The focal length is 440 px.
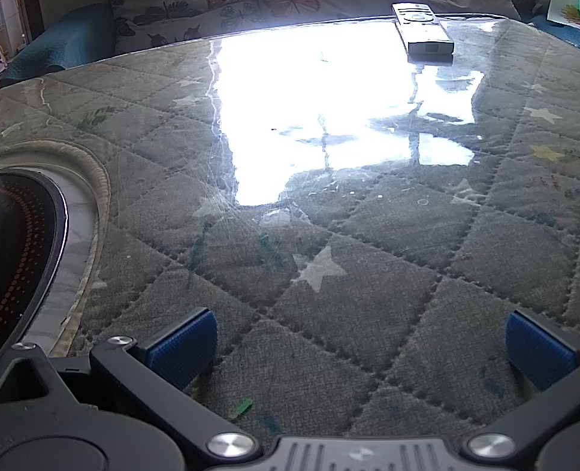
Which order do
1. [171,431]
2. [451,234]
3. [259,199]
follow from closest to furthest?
1. [171,431]
2. [451,234]
3. [259,199]

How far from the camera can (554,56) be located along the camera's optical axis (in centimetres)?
39.2

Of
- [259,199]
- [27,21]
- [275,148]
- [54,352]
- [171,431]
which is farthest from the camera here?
[27,21]

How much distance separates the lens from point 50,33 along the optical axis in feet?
4.09

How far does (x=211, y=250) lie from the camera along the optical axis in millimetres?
209

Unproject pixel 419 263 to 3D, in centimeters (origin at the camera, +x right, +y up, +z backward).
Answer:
(5.6, -1.3, -19.0)

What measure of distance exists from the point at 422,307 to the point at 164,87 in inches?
11.96

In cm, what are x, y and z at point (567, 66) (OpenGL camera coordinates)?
(27.9, 17.3, -37.1)

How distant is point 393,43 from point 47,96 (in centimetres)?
36.7

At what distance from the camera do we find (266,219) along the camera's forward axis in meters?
0.22

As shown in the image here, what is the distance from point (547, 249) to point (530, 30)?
0.43 meters

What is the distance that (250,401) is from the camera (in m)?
0.15

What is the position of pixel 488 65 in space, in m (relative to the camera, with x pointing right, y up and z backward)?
(0.183, 0.159, -0.369)

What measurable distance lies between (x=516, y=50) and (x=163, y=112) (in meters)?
0.36

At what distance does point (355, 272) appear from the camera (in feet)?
0.62

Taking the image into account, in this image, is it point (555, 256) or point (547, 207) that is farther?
point (547, 207)

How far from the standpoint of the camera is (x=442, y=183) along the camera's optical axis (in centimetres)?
23.3

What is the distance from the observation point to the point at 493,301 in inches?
6.60

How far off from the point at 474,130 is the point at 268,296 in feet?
0.60

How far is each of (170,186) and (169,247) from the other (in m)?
0.05

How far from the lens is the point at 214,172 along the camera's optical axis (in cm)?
25.9

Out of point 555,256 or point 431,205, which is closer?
point 555,256
